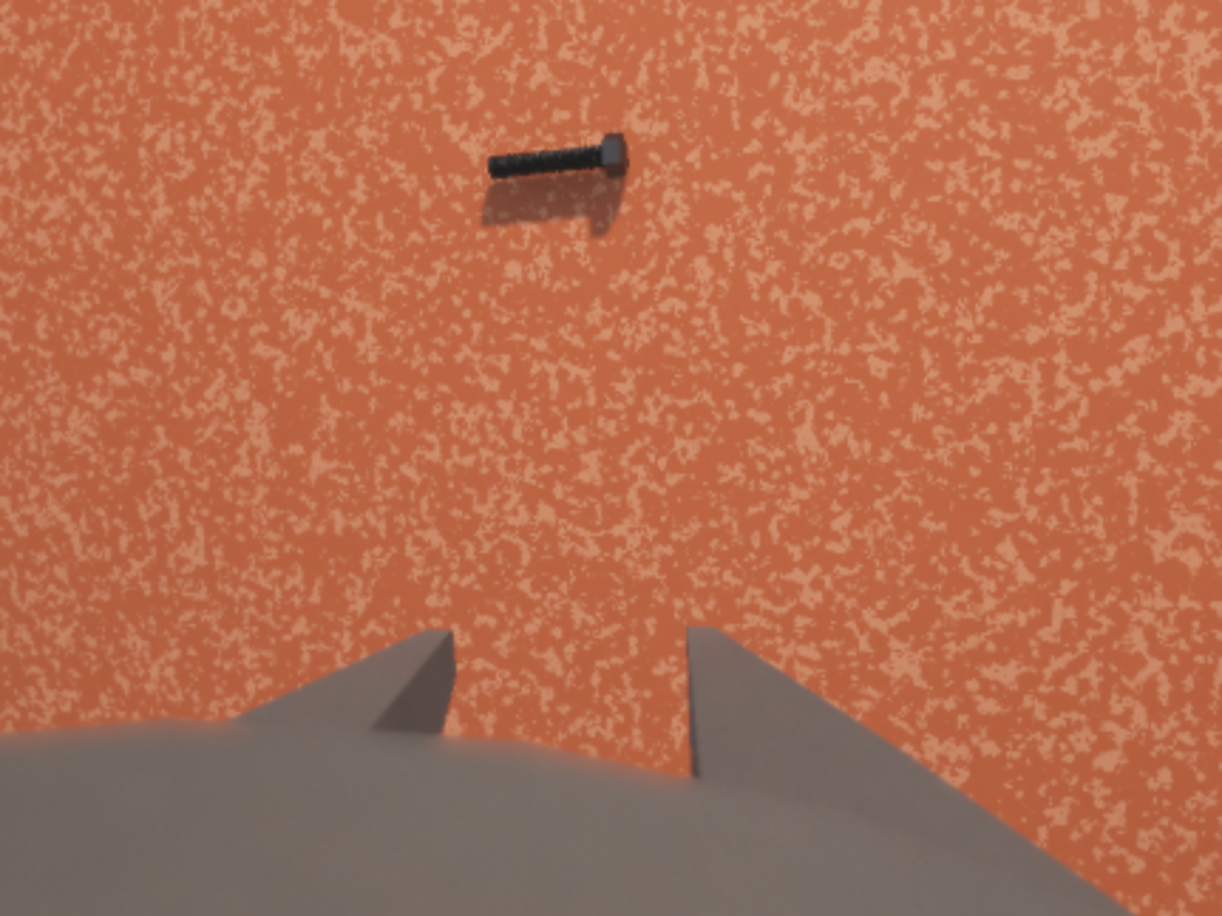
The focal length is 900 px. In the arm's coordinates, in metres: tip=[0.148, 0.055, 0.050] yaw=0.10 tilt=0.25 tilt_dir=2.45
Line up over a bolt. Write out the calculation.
Bolt: pixel (565, 160)
Going straight down, the gripper lands at: (718, 450)
Error right in the image ≈ -0.035 m
Error up in the image ≈ 0.071 m
Image right, in the arm's axes = (cos(yaw), sin(yaw)) = (cos(0.10), sin(0.10)) = (0.995, 0.100)
Image up, in the arm's axes = (-sin(yaw), cos(yaw)) = (-0.100, 0.995)
Move = error right × image right + error up × image up = -0.035 × (0.995, 0.100) + 0.071 × (-0.100, 0.995) = (-0.042, 0.067) m
Goal = tip + move = (0.148, 0.055) + (-0.042, 0.067) = (0.106, 0.122) m
Distance to move = √((-0.042)² + 0.067²) = 0.079 m
Lined up already (within 0.02 m)? 0.079 ≥ 0.02, so no
